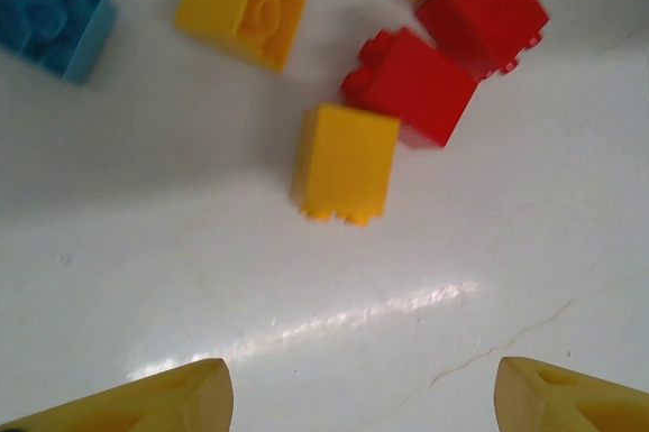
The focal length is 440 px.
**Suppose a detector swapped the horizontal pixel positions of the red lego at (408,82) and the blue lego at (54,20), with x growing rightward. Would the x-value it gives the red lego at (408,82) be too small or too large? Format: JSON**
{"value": "too small"}

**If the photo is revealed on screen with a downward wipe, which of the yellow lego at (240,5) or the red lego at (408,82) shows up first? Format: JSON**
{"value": "the yellow lego"}

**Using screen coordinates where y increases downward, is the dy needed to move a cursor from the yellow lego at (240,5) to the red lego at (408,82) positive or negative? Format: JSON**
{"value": "positive"}

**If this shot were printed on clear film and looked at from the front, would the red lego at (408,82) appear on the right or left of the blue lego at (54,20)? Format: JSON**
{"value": "right"}

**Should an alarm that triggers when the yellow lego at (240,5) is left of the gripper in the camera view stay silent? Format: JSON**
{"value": "no"}

